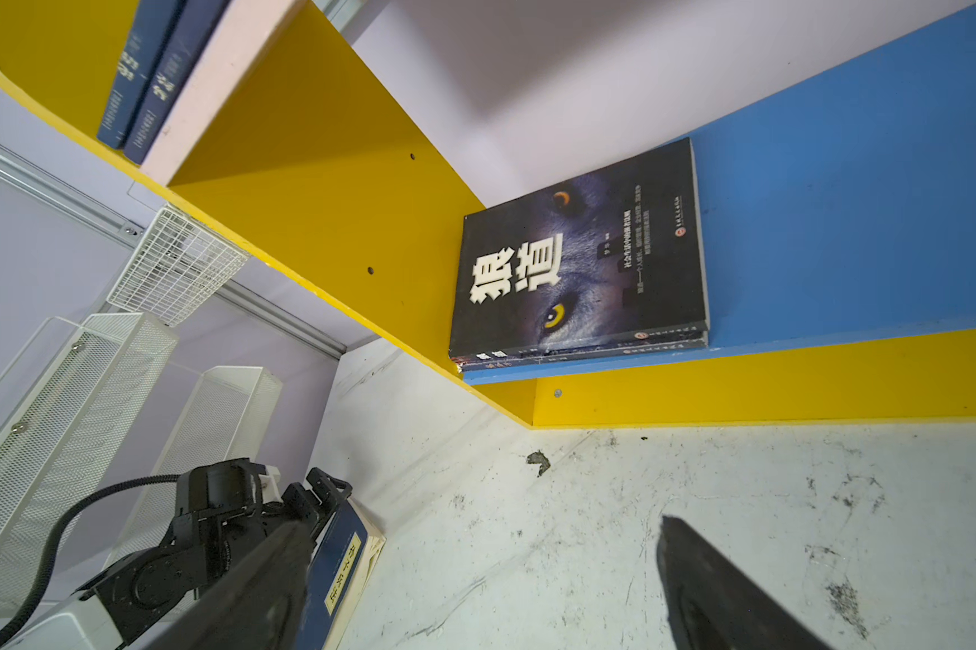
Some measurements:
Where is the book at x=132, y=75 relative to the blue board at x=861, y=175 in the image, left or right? left
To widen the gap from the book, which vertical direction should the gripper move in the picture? down
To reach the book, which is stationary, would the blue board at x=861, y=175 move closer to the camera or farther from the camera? closer
